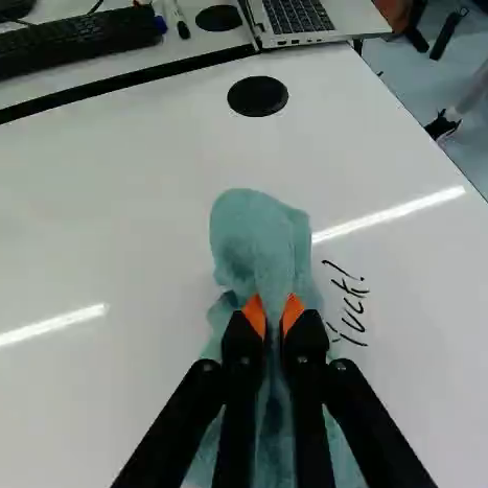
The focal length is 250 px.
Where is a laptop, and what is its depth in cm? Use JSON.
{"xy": [300, 20], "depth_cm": 41.3}
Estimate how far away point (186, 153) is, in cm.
32.5
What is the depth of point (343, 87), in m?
0.37
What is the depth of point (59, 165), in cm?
31.9
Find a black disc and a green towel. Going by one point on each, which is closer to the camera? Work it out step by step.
Black disc: at (257, 95), depth ≈ 36.6 cm
Green towel: at (259, 234), depth ≈ 15.1 cm
Comparison: 15.1 < 36.6
Closer to the camera: green towel
